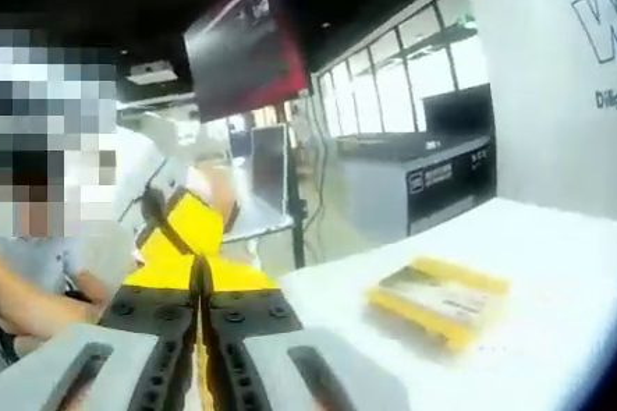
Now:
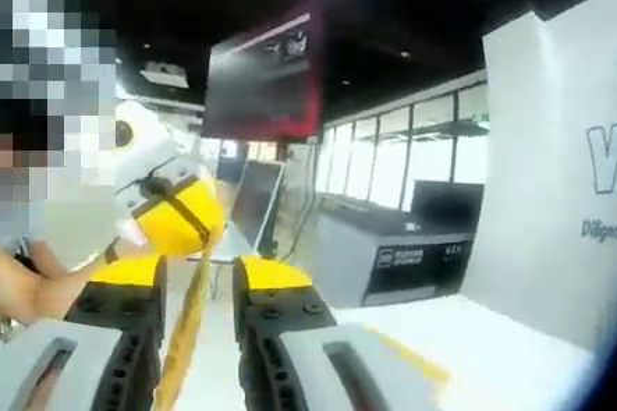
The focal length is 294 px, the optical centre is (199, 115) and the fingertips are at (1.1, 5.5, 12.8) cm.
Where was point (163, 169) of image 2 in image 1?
[158, 178]
